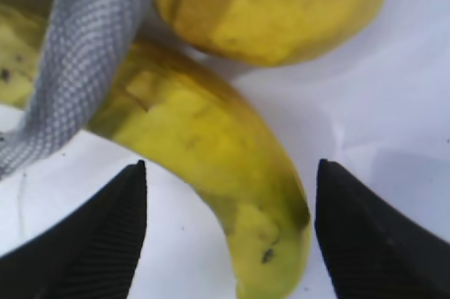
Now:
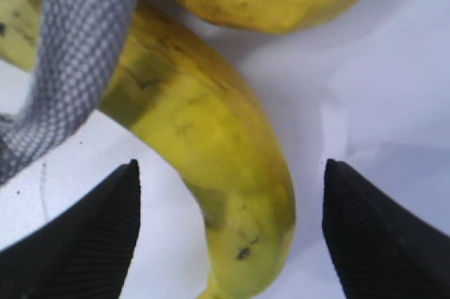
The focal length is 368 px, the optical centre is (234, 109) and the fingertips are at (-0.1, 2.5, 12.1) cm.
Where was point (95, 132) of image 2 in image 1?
[80, 148]
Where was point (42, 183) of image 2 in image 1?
[20, 193]
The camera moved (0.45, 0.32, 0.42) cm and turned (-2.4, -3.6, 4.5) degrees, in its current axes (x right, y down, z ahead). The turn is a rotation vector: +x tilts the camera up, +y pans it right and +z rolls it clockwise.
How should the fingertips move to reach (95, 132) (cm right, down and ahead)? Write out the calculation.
In image 1: (80, 148)
Lens distortion: small
Without the rotation = (80, 148) rotated by (2.4, 3.6, -4.5) degrees = (110, 142)
Parallax in x = 110 - 95 = 15 px
Pixels from centre = 110 - 234 = -124 px
Depth = (focal length * move right - pixels from centre * move ahead) / parallax = (368 * 0.45 - (-124) * 0.42) / 15 = (165.6 - (-52.08)) / 15 = 217.68 / 15 = 14.5 cm
Right of the camera = (x - centre x) * depth / focal length = (95 - 234) * 14.5 / 368 = -5.5 cm
Down from the camera = (y - centre y) * depth / focal length = (132 - 109) * 14.5 / 368 = 0.9 cm
From the fingertips = (right, down, depth) - fingertips = (-5.5, 0.9, 14.5) - (-0.1, 2.5, 12.1) = (-5.4, -1.6, 2.4) cm
Would the fingertips close on that exact spot? no
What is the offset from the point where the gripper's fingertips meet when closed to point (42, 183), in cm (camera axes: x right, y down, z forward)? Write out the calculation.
In image 1: (20, 193)
Lens distortion: small
Without the rotation = (20, 193) rotated by (2.4, 3.6, -4.5) degrees = (58, 189)
Parallax in x = 58 - 42 = 16 px
Pixels from centre = 58 - 234 = -176 px
Depth = (focal length * move right - pixels from centre * move ahead) / parallax = (368 * 0.45 - (-176) * 0.42) / 16 = (165.6 - (-73.92)) / 16 = 239.52 / 16 = 15.0 cm
Right of the camera = (x - centre x) * depth / focal length = (42 - 234) * 15.0 / 368 = -7.8 cm
Down from the camera = (y - centre y) * depth / focal length = (183 - 109) * 15.0 / 368 = 3.0 cm
From the fingertips = (right, down, depth) - fingertips = (-7.8, 3.0, 15.0) - (-0.1, 2.5, 12.1) = (-7.7, 0.5, 2.9) cm
Would the fingertips close on that exact spot? no
